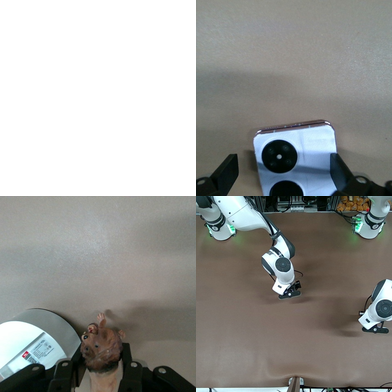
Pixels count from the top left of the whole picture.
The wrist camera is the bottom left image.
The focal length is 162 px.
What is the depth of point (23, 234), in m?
0.184
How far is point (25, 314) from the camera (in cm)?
20.0
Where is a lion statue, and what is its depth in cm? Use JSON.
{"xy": [100, 348], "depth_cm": 11.6}
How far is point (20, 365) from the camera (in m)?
0.218
